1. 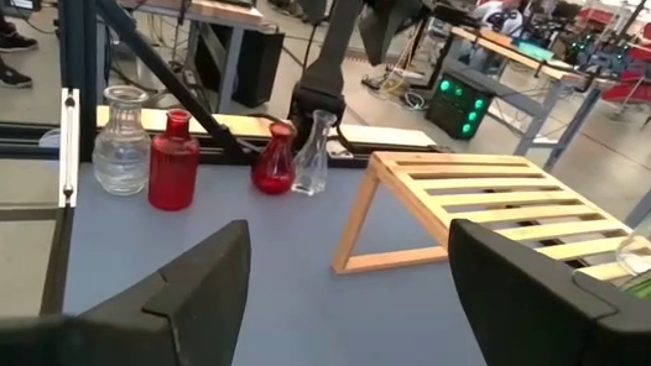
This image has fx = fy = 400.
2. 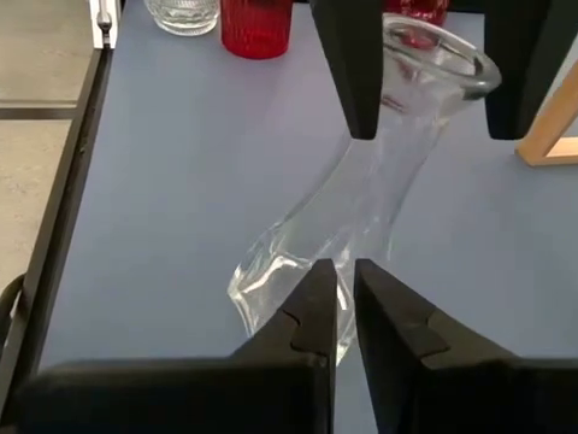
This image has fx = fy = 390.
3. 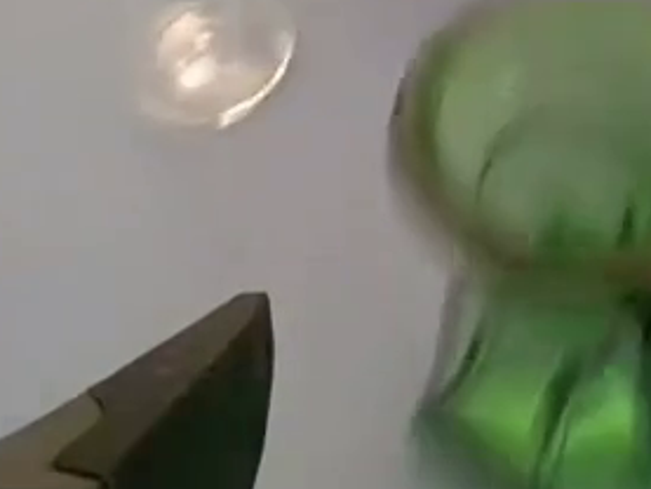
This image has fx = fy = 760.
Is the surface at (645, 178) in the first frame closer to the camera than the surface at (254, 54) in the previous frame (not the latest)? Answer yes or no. no
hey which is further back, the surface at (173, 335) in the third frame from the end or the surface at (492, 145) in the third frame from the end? the surface at (492, 145) in the third frame from the end
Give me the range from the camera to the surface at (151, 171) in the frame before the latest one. about 0.24 m
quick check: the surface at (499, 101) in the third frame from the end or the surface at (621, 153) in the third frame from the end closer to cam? the surface at (499, 101) in the third frame from the end
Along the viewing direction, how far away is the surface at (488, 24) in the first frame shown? about 3.43 m
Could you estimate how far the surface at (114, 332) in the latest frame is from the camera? about 0.23 m
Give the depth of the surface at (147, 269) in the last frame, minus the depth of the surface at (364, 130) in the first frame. -0.67 m
